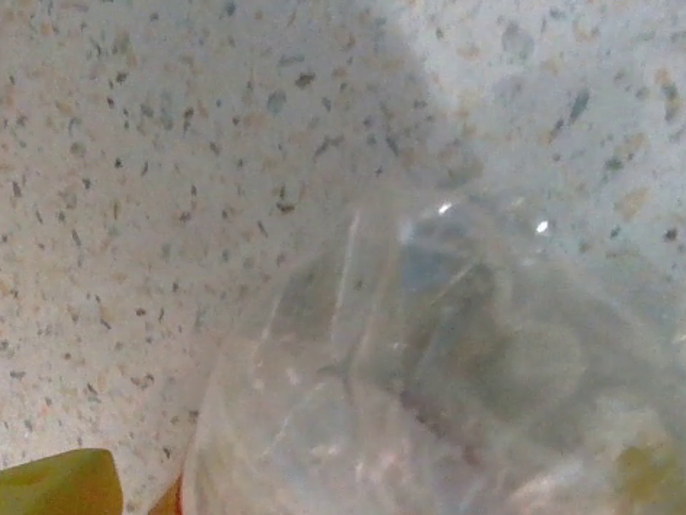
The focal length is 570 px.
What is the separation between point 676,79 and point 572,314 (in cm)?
3.8

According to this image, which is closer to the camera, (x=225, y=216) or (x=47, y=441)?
(x=225, y=216)

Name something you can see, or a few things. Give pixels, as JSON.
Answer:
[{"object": "clear plastic bag", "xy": [472, 448]}]

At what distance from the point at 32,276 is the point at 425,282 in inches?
3.41

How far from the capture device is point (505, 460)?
0.10 m

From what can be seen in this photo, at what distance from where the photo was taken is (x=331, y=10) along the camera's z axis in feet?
0.31

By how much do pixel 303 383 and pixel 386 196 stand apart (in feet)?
0.13

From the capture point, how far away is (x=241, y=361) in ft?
0.37

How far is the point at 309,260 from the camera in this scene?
104mm

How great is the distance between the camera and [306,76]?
0.318ft

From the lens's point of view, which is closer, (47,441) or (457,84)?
(457,84)

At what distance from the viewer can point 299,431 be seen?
0.352 feet

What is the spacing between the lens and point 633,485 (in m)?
0.09

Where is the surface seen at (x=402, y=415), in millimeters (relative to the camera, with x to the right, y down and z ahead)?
(11, 28, 101)

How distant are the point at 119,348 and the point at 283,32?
73 mm

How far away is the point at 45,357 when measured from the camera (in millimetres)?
129

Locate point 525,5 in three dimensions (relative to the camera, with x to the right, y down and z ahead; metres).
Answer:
(0.027, -0.038, 0.085)

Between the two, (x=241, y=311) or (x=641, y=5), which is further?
(x=241, y=311)
